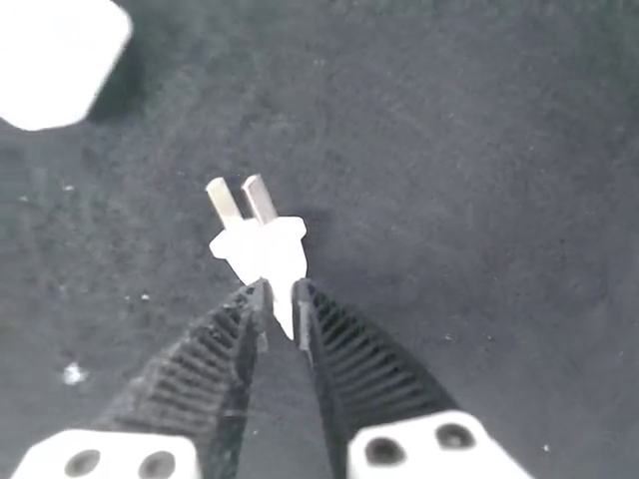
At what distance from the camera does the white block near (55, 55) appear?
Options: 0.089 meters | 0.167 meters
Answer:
0.089 meters
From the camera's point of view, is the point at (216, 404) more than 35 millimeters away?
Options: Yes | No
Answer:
Yes
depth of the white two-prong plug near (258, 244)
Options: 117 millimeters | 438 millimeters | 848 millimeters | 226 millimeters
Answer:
117 millimeters
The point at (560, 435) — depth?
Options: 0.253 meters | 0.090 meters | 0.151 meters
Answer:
0.151 meters
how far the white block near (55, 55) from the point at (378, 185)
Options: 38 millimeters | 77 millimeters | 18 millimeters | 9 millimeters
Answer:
77 millimeters
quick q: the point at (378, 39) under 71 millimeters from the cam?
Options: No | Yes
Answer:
No
